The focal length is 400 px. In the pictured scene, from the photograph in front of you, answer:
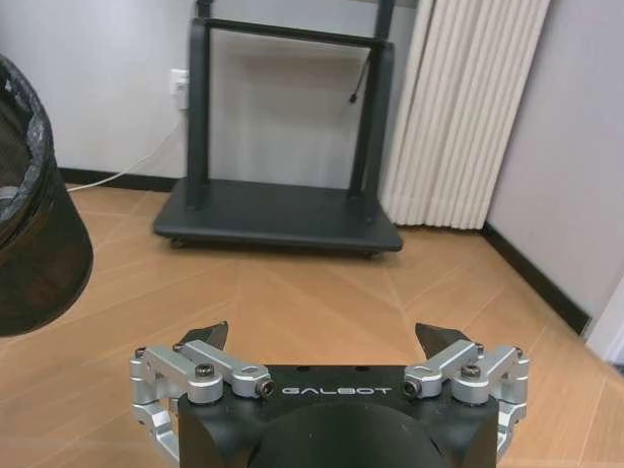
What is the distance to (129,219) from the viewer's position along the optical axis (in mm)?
1242

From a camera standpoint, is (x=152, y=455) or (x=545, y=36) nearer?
(x=152, y=455)

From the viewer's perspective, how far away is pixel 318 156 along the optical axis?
144.6cm

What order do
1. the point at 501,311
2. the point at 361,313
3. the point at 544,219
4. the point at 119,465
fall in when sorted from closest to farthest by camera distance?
the point at 119,465
the point at 361,313
the point at 501,311
the point at 544,219

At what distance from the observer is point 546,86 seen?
117.4 centimetres

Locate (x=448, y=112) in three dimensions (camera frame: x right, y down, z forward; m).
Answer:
(0.430, -0.382, 1.257)

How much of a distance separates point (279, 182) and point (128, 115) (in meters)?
0.569

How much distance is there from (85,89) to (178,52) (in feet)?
1.128

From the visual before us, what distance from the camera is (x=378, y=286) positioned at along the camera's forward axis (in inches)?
41.94

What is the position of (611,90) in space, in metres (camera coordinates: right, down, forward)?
(0.707, -0.338, 0.952)

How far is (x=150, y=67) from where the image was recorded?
1.294 meters

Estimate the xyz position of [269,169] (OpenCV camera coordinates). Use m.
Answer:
(-0.156, -0.237, 1.455)

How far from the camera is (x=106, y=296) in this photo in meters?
0.887

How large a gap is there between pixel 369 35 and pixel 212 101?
22.00 inches

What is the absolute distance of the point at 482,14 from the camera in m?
1.144

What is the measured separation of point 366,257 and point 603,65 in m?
0.758

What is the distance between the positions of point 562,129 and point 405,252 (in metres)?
0.547

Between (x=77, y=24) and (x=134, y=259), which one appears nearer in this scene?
(x=134, y=259)

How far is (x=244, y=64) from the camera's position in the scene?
130.1cm

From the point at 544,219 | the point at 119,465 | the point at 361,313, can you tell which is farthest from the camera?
the point at 544,219

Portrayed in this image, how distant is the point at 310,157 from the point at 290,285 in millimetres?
593

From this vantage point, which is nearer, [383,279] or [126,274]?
[126,274]

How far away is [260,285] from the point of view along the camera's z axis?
0.999 meters
